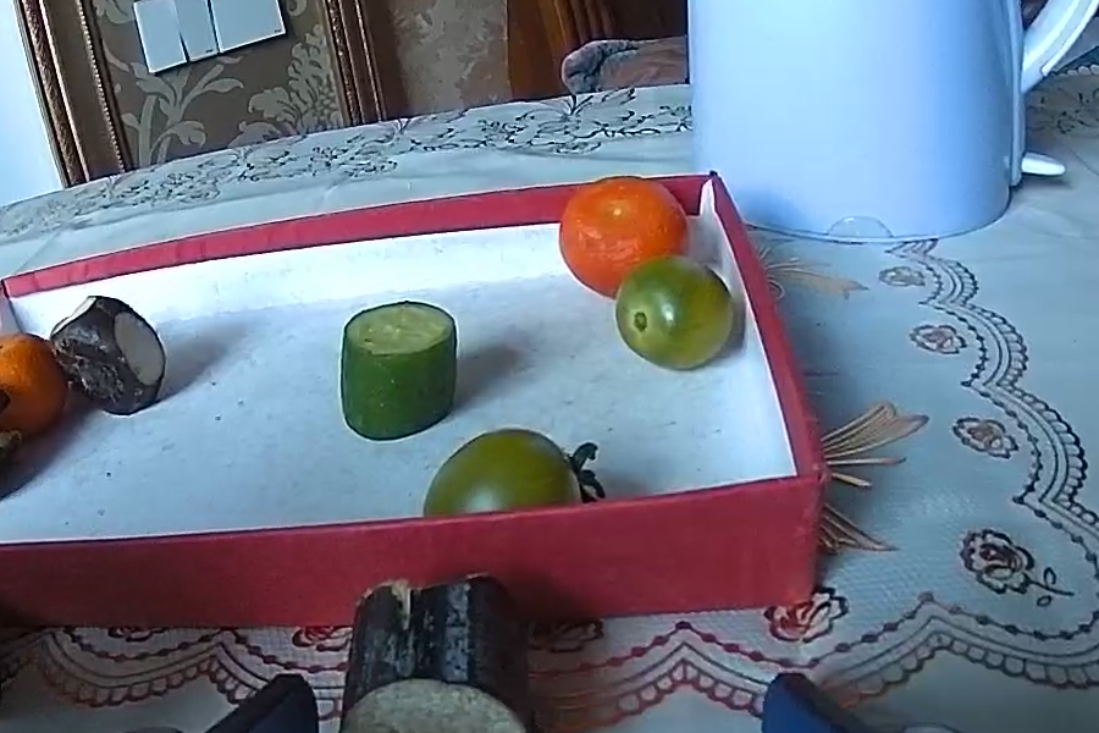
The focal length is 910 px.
Sliding the green chunk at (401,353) straight sideways in the image until it meets the green tomato at (673,309), which direction would it travel: left or right? Right.
If you packed items into a bag while scanning the picture left to right, would the green chunk go in after the green tomato at (673,309)? No.
